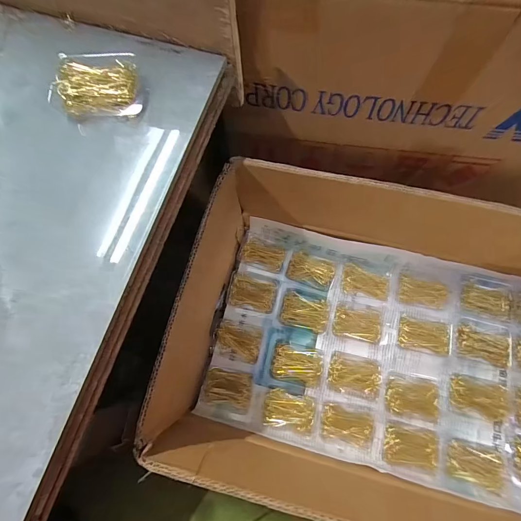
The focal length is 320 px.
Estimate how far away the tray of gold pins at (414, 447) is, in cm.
44.1
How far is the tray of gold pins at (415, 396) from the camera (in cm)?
45.5
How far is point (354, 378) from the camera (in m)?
0.46
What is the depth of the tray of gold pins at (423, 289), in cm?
50.0
